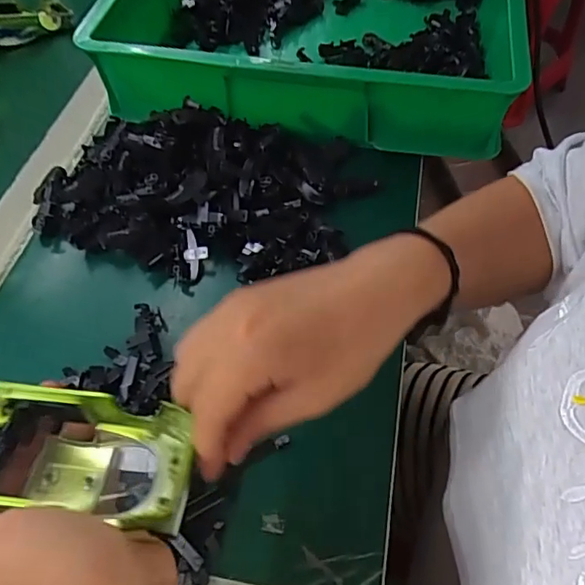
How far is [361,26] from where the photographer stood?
0.589 meters

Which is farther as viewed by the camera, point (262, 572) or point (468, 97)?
point (468, 97)

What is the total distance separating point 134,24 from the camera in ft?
1.811

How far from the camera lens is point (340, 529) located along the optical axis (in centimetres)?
29.9

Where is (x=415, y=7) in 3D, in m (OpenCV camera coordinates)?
(0.144, -0.327, 0.601)

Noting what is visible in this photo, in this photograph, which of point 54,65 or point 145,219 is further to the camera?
point 54,65

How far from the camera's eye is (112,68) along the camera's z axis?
0.449 metres

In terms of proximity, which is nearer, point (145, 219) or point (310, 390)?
point (310, 390)

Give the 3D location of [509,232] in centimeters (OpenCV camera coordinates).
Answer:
(13.9, -3.8, 32.6)

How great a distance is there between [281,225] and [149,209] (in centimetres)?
10.0

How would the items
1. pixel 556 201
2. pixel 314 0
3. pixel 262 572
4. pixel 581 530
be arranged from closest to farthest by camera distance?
1. pixel 581 530
2. pixel 262 572
3. pixel 556 201
4. pixel 314 0

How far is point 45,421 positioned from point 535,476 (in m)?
0.225

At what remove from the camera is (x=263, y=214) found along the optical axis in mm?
420

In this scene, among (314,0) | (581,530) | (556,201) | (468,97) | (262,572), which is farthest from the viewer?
(314,0)

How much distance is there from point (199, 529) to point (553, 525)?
185mm

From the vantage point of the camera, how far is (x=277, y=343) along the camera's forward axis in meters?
0.223

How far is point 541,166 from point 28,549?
342 millimetres

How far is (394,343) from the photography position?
24.7cm

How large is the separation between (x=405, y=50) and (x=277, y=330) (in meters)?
0.387

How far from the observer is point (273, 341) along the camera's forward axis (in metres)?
0.222

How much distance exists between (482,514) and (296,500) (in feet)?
0.342

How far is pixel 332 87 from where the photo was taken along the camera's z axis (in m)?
0.417

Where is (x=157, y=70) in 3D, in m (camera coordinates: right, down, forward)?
(-0.106, -0.179, 0.440)
